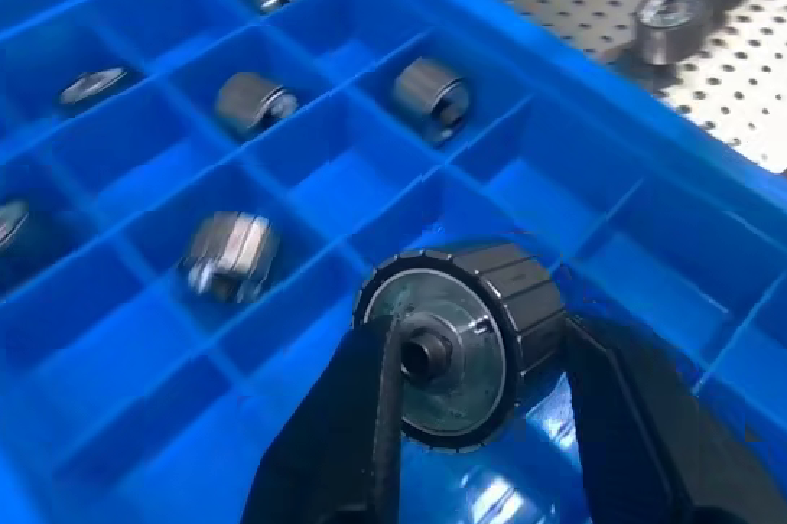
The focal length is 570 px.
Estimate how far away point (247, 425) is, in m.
0.183
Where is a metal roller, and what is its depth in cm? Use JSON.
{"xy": [481, 309], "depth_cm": 9.2}
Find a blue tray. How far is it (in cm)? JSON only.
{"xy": [98, 471], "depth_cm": 16.2}
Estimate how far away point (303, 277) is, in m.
0.184
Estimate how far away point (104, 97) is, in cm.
23.3
